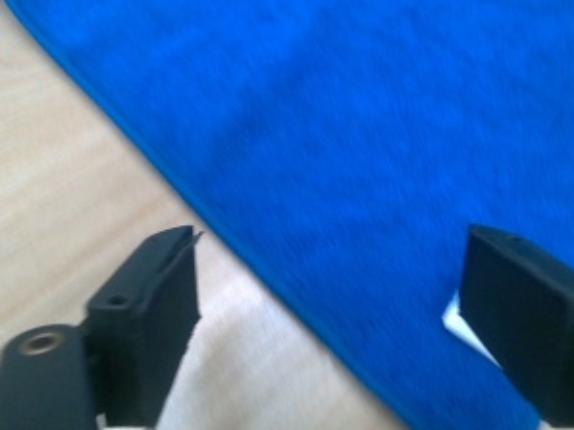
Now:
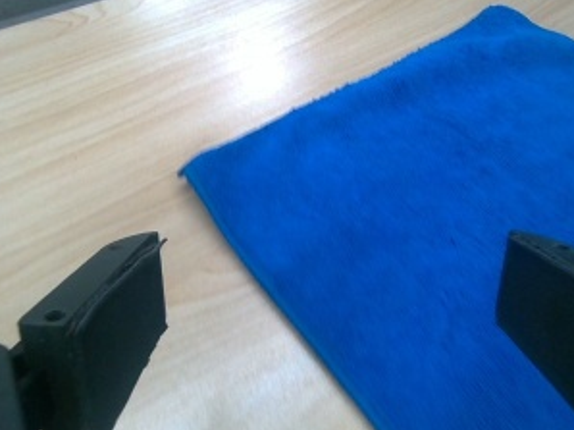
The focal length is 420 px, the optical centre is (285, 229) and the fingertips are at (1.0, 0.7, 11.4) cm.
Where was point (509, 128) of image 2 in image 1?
out of view
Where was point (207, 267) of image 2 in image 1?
[4, 61]
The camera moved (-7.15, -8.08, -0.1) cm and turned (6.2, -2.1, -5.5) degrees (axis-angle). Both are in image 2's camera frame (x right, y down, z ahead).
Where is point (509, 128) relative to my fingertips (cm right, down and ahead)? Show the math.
Match in image 1: out of view, so can't triangulate
Depth ≈ 25.2 cm
Right of the camera ≈ 13.6 cm
Down from the camera ≈ -6.1 cm
Offset = (right, down, depth) − fingertips = (13.6, -6.1, 25.2) − (1.0, 0.7, 11.4) = (12.6, -6.8, 13.8) cm
Between the fingers? no
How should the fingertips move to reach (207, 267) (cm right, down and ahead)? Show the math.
Match in image 1: (4, 61)
Lens distortion: small
With the camera's turn undone = (4, 61) rotated by (-6.2, 2.1, 5.5) degrees = (50, 91)
Shift in y = 91 − 267 = -176 px
Pixels from centre = 91 − 229 = -138 px
Depth = (focal length × move down − pixels from centre × move ahead) ÷ shift = (420 × (-8.08) − (-138) × (-0.1)) ÷ (-176) = (-3393.6 − 13.8) ÷ (-176) = -3407.4 ÷ (-176) = 19.4 cm
Right of the camera = (x − centre x) × depth ÷ focal length = (207 − 285) × 19.4 ÷ 420 = -3.6 cm
Down from the camera = (y − centre y) × depth ÷ focal length = (267 − 229) × 19.4 ÷ 420 = 1.8 cm
Offset = (right, down, depth) − fingertips = (-3.6, 1.8, 19.4) − (1.0, 0.7, 11.4) = (-4.6, 1.1, 8.0) cm
Between the fingers? no
